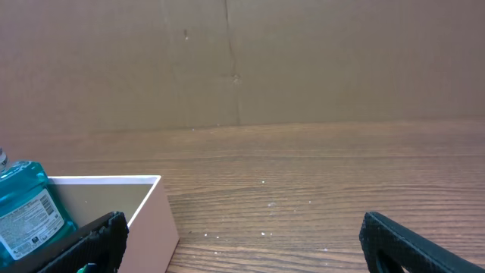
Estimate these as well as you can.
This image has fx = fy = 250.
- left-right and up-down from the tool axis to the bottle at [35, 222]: Left by 234 millimetres, down by 134 millimetres.
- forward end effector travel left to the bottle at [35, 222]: 138 millimetres.
